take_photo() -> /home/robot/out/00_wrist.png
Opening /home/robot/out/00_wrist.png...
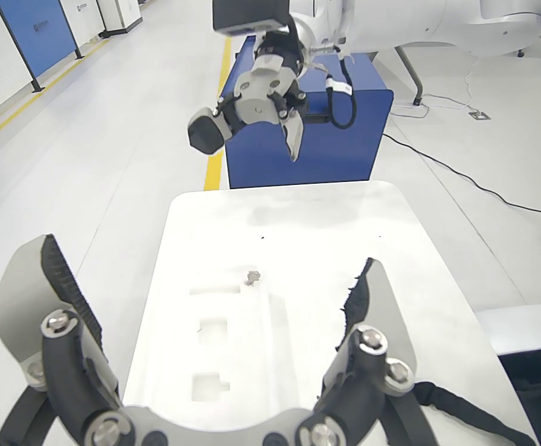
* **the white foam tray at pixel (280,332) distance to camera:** 50 centimetres
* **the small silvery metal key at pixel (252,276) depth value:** 53 centimetres
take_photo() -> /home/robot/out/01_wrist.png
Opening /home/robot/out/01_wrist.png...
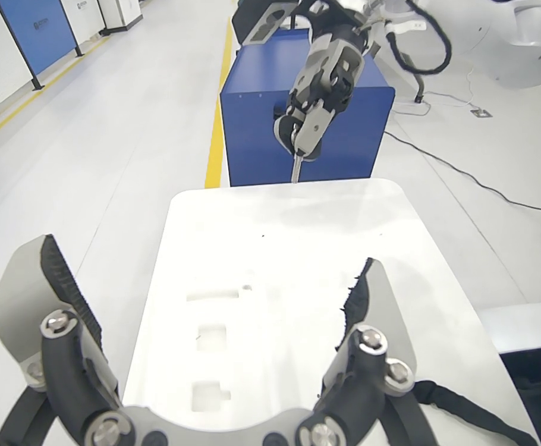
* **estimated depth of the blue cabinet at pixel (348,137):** 78 centimetres
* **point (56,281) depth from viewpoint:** 8 centimetres
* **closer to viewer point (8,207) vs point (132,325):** Point (132,325)
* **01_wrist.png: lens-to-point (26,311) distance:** 7 centimetres
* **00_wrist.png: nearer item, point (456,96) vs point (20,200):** Point (20,200)
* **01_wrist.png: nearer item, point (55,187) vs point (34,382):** Point (34,382)
